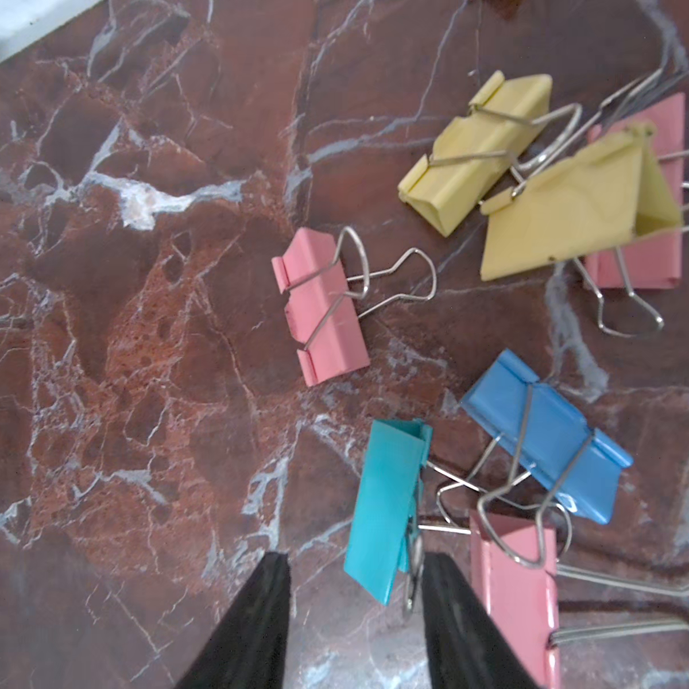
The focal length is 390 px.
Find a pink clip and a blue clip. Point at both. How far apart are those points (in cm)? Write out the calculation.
Pink clip: pixel (333, 355), depth ≈ 14.0 cm
Blue clip: pixel (559, 432), depth ≈ 12.4 cm
Offset across the image ≈ 7.7 cm
Depth offset = 14.0 − 12.4 = 1.6 cm
Total distance = √(offset across the image² + depth offset²) = √(7.7² + 1.6²) = 7.9 cm
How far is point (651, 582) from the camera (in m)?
0.128
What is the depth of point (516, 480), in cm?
13.8
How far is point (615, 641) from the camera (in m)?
0.130
